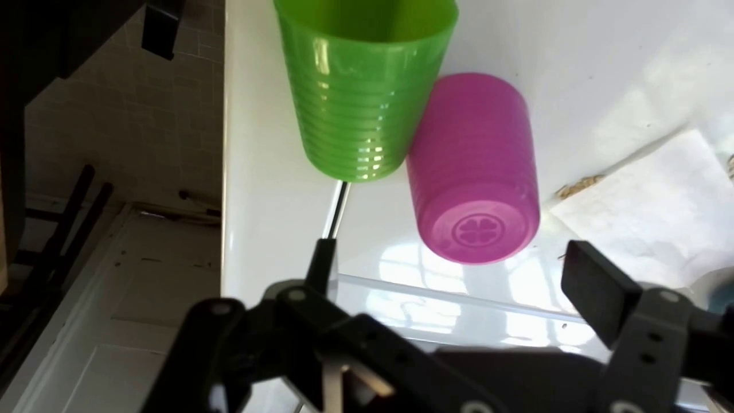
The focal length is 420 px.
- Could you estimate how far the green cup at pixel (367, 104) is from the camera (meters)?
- 0.171m
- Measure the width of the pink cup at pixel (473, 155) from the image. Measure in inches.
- 2.5in
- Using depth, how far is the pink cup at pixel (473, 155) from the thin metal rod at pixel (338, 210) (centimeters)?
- 14.5cm
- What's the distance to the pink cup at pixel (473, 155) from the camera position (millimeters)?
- 196mm
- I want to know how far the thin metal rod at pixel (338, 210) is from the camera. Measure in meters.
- 0.319m
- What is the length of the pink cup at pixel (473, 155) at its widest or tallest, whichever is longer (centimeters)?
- 10.4cm
